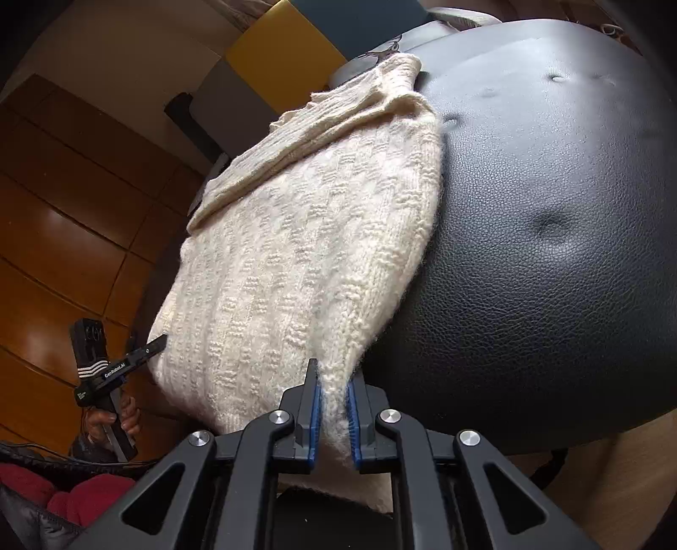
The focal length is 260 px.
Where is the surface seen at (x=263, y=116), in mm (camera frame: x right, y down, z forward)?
(-300, -758, 897)

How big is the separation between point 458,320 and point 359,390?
0.178ft

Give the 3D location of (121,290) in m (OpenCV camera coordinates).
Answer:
(-1.093, -0.014, 1.006)

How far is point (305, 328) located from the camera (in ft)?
0.460

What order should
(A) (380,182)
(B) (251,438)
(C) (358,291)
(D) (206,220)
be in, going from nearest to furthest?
(B) (251,438), (C) (358,291), (A) (380,182), (D) (206,220)

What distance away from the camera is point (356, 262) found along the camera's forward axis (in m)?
0.136

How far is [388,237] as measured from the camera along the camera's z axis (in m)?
0.134

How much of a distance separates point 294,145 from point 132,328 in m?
1.218

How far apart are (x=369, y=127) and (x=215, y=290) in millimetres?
221

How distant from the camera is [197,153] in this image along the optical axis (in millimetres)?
1322

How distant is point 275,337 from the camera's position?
15.4 cm

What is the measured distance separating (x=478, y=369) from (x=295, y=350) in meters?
0.093

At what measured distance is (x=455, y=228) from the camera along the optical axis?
12.5 centimetres

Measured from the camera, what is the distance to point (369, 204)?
0.157 m

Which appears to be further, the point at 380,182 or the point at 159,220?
the point at 159,220

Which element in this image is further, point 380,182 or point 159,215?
point 159,215

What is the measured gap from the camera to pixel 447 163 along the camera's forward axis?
5.73 inches
